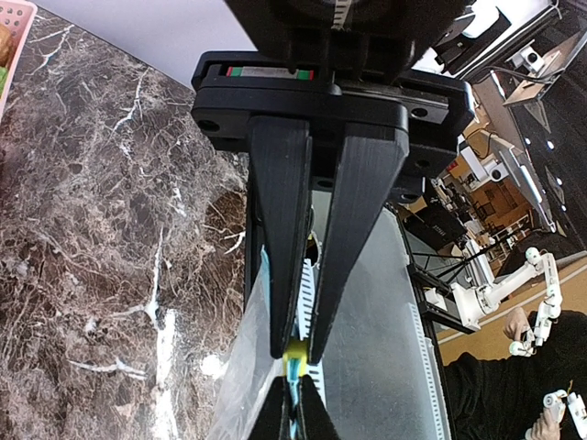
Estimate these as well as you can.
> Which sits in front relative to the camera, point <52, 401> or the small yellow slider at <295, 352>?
small yellow slider at <295, 352>
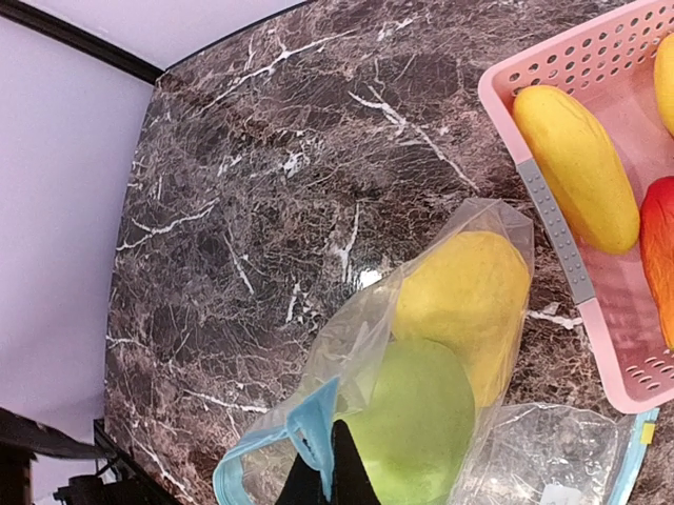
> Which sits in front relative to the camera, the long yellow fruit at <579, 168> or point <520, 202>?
long yellow fruit at <579, 168>
